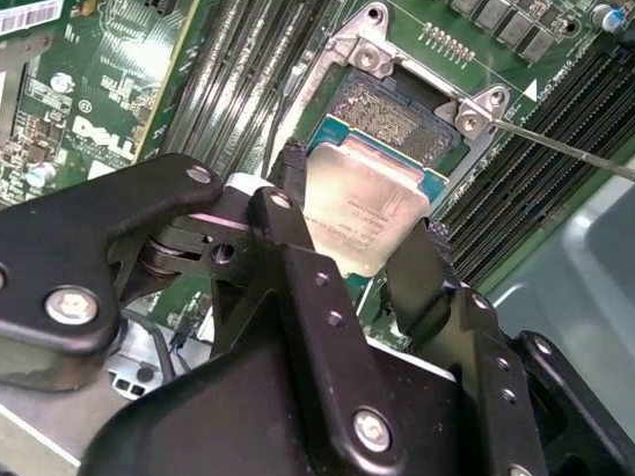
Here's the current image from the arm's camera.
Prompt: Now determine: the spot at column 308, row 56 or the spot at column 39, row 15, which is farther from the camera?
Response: the spot at column 308, row 56

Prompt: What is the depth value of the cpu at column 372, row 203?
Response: 14.6 cm

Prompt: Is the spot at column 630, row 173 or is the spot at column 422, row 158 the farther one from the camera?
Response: the spot at column 422, row 158

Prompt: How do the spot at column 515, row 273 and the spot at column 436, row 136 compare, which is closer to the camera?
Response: the spot at column 436, row 136

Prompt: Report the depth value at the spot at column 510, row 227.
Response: 20.2 cm

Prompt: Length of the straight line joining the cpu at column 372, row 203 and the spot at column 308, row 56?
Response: 6.4 cm

